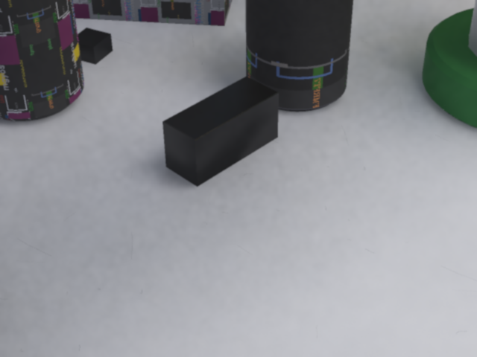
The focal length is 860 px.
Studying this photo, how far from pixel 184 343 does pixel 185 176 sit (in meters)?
0.14

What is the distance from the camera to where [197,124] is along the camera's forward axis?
0.54 m

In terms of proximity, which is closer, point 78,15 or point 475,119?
point 475,119

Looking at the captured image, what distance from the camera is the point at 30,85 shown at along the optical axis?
22.97 inches

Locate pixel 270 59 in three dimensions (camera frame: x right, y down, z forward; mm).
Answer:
(22, -81, 589)

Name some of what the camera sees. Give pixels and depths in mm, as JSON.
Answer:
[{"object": "block", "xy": [220, 130], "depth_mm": 538}]

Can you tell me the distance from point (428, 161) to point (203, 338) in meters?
0.21

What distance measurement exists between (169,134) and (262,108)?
64 millimetres

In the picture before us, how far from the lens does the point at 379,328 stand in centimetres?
45.2

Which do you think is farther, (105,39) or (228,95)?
(105,39)

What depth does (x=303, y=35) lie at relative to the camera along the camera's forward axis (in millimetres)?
570

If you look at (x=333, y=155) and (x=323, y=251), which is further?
(x=333, y=155)

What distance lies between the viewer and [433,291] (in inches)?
18.61

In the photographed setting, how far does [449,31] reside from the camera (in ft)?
2.07

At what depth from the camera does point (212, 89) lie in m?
0.64

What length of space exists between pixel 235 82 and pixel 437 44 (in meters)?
0.15

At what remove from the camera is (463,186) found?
21.44 inches

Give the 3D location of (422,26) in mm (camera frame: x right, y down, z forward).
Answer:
(152, -126, 711)
